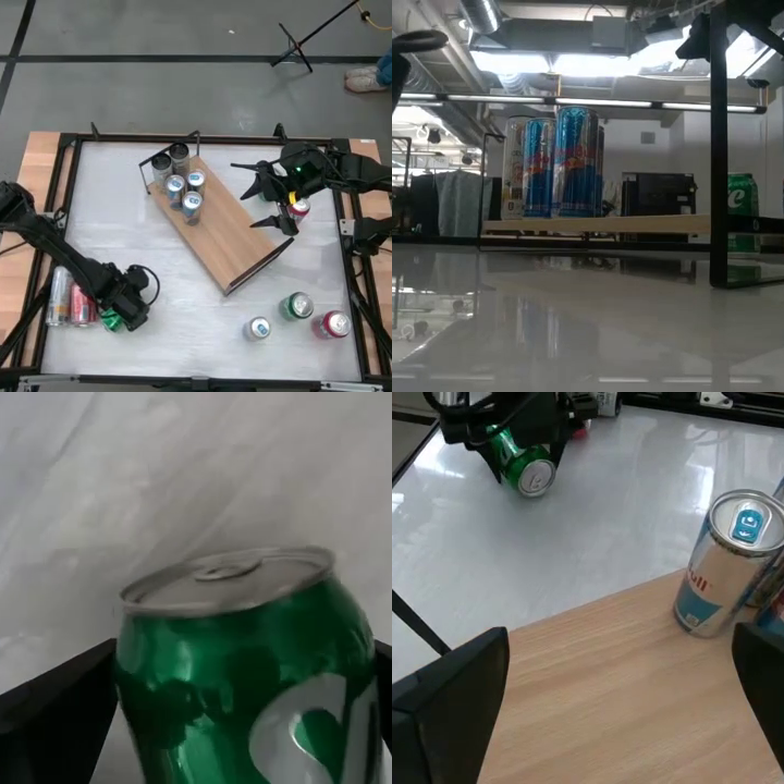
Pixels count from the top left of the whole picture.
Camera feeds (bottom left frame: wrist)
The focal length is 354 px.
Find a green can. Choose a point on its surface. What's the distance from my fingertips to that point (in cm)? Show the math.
Where the fingertips would meet: pixel (237, 653), depth ≈ 11.0 cm
Green can: pixel (250, 676), depth ≈ 7.2 cm
Forward = object depth - fingertip depth = 7.2 - 11.0 = -3.8 cm
Right of the fingertips ≈ -0.1 cm
Down from the fingertips ≈ -0.2 cm
Straight-line distance = √(forward² + right² + down²) = √((-3.8)² + (-0.1)² + (-0.2)²) = 3.8 cm
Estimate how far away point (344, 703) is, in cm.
7.9
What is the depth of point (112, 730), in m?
0.132
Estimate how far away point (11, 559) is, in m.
0.113
